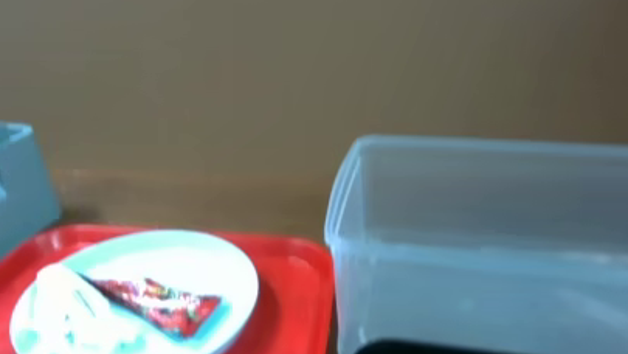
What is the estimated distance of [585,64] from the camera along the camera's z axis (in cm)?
54.0

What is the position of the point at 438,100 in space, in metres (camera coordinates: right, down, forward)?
(0.136, -0.085, 0.573)

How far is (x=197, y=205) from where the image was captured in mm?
559

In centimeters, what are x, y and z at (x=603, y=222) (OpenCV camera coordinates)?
(23.5, 3.8, 42.4)

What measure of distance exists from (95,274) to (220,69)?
278 mm

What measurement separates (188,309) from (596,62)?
47.0cm

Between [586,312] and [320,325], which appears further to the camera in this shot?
[320,325]

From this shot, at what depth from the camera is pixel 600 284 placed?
0.270 meters

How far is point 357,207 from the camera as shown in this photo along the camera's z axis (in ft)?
1.334

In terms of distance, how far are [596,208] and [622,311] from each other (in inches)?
6.48

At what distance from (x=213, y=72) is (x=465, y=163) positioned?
31.2cm

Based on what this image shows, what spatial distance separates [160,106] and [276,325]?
0.350m

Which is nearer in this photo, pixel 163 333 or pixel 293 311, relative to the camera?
pixel 163 333

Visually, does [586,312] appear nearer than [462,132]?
Yes

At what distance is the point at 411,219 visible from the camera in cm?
46.2

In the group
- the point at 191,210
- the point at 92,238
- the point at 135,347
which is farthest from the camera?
the point at 191,210

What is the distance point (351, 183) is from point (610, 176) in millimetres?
208

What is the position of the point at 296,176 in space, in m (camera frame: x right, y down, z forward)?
(-0.022, 0.000, 0.624)

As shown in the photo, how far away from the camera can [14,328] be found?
1.116ft

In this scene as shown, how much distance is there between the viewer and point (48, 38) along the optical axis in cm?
59.2

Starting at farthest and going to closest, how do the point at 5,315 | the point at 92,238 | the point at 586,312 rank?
the point at 92,238 > the point at 5,315 > the point at 586,312

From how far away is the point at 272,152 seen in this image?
2.039 feet

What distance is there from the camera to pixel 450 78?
1.843ft
